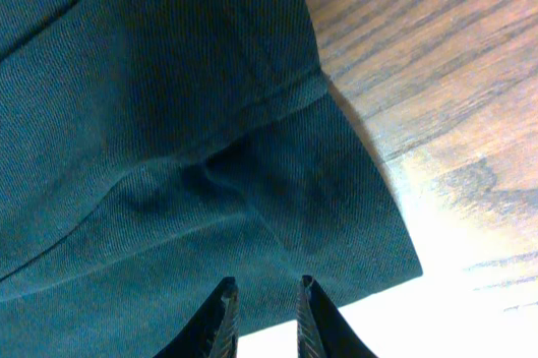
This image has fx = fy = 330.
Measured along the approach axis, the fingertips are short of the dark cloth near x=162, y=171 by 0.03 metres.
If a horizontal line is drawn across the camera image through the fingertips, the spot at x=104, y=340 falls below it.
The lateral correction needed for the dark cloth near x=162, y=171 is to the left.
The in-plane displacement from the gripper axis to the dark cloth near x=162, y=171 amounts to 0.04 metres to the left and 0.03 metres up.
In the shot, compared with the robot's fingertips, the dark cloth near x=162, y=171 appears higher.
